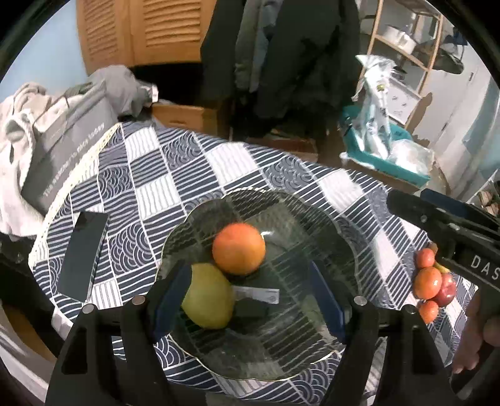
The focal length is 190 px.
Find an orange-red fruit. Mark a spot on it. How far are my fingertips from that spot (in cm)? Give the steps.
Where the fingertips would meet: pixel (248, 260), depth ≈ 13.1 cm
Orange-red fruit: pixel (238, 248), depth ≈ 21.9 cm
Ahead = object depth − fingertip depth = 21.9 − 13.1 = 8.8 cm
Right of the fingertips ≈ -1.1 cm
Down from the fingertips ≈ 0.9 cm
Total distance = √(ahead² + right² + down²) = √(8.8² + (-1.1)² + 0.9²) = 8.9 cm
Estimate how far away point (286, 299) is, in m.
0.23
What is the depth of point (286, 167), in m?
0.34
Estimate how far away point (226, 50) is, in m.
0.40
